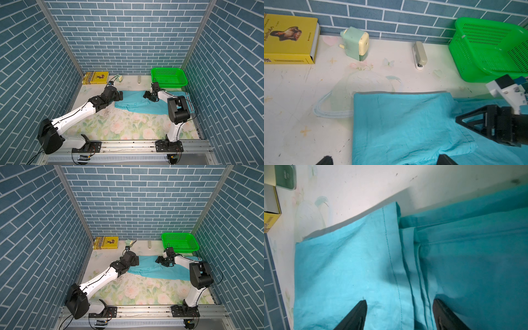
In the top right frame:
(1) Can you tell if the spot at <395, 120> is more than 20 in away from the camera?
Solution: No.
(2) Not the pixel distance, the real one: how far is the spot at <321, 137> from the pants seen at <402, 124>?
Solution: 20.3 cm.
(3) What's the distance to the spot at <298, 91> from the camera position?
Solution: 28.0 cm.
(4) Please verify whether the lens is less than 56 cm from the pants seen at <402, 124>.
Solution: Yes.
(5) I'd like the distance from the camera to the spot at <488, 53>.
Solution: 57.4 cm.
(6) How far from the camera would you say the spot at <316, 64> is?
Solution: 33.2 cm.
